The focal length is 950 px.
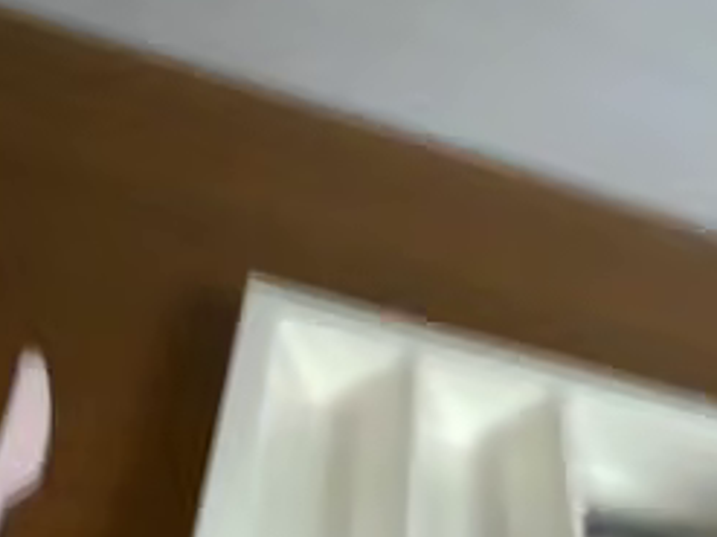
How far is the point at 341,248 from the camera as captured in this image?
2.007 ft

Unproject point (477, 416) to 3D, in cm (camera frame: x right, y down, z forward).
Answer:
(6.4, 8.1, 51.3)

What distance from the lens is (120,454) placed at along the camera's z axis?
44.9cm

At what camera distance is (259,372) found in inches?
17.76

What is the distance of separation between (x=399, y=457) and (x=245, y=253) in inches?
7.15

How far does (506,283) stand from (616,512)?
0.587 ft

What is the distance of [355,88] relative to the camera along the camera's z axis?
2.345ft

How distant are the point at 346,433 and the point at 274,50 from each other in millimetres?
323

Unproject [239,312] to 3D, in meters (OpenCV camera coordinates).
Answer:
(-0.069, 0.025, 0.541)

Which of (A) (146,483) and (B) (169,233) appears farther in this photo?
(B) (169,233)

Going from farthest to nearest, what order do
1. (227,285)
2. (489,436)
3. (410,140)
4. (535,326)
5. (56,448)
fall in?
(410,140), (535,326), (227,285), (489,436), (56,448)

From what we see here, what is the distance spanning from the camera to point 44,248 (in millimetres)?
530

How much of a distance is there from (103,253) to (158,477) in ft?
0.500

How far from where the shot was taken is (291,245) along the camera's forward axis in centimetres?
59.9

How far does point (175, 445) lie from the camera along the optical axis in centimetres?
46.2

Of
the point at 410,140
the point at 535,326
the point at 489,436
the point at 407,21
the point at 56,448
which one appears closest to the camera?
the point at 56,448

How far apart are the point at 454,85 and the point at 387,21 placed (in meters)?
0.071

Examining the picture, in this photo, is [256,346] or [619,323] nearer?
[256,346]

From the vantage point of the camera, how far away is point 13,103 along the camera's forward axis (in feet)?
2.011

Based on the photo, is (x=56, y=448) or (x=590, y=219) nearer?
(x=56, y=448)

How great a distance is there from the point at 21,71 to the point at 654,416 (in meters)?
0.464

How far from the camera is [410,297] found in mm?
597

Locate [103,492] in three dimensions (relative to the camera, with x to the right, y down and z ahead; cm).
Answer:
(-11.9, 10.4, 43.2)
